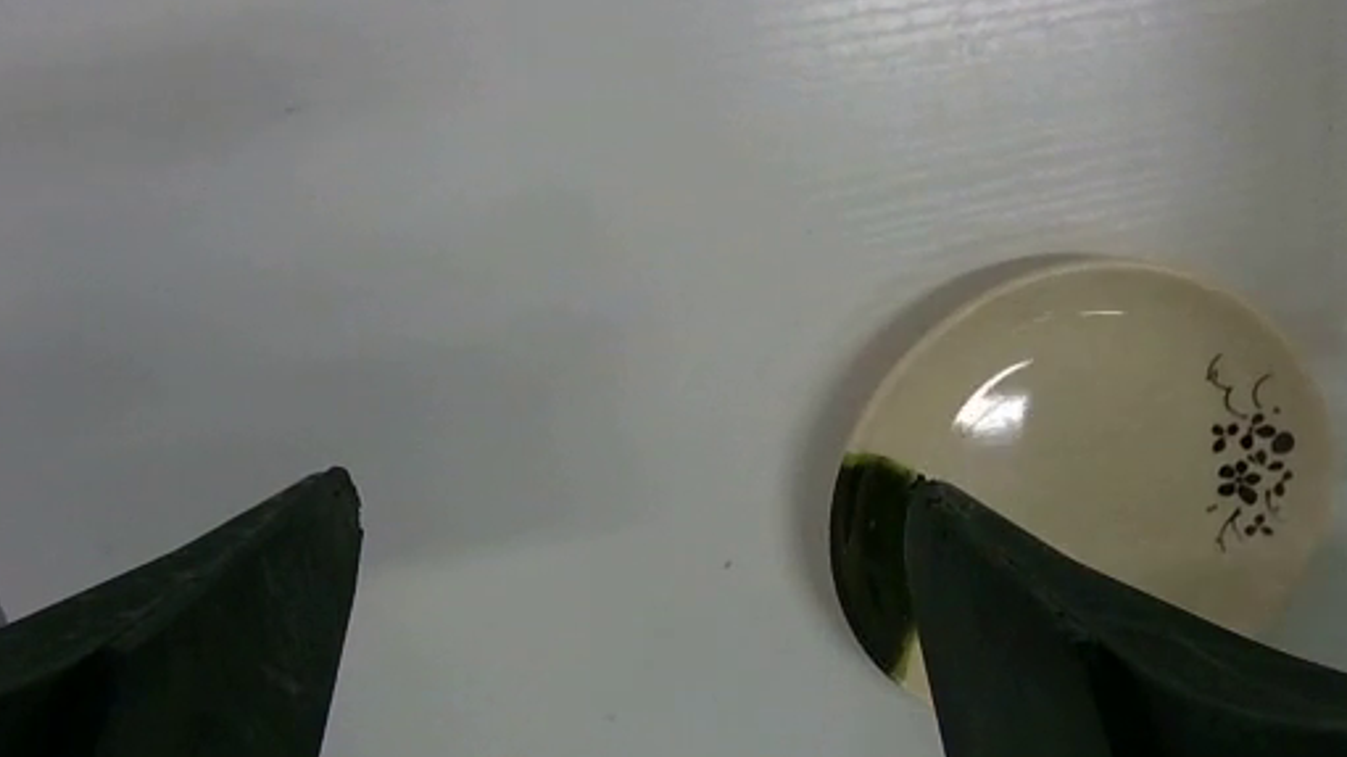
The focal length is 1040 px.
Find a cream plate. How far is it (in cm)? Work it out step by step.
Location: (1111, 402)
Edge pixels: (834, 511), (1325, 417)
Size in the image = √((1325 - 834)² + (511 - 417)²) = 500 px
Real size ≈ 15.1 cm
Depth = focal length · real size / size in the image = 1040 · 15.1 / 500 = 31.4 cm
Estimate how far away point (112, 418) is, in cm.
29.0
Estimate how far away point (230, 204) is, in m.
0.274
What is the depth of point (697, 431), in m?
0.302
